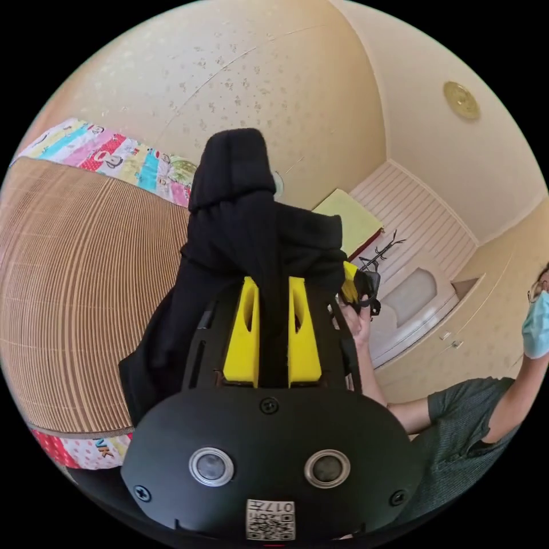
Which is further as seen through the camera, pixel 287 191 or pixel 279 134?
pixel 287 191

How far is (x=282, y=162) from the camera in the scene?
1.53m

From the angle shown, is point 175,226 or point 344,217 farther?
point 344,217

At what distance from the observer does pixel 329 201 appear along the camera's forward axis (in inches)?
89.72

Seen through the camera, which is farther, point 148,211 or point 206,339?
point 148,211

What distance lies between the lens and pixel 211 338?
2.92 inches

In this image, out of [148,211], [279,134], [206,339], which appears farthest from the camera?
[279,134]

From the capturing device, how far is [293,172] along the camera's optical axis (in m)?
1.71

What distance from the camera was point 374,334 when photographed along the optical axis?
212.8 centimetres

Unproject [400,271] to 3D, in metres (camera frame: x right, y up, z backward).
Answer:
(1.837, 0.114, -1.983)

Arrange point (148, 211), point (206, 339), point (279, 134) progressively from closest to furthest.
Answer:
1. point (206, 339)
2. point (148, 211)
3. point (279, 134)

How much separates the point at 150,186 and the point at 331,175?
228.9 cm

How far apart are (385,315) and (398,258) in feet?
2.91

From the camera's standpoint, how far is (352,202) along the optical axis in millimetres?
2117

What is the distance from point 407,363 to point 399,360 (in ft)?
0.58

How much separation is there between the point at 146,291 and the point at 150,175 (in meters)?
0.77

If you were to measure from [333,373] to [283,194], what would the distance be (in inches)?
84.71

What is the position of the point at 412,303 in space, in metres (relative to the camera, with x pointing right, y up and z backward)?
(2.044, -0.357, -1.892)

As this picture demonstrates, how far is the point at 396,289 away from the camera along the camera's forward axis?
2.03 m

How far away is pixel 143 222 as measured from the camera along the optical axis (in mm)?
436

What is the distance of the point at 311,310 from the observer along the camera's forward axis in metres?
0.09

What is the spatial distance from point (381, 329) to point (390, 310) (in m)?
0.32

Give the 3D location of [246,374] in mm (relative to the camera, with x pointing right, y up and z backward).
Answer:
(-13, -40, -61)
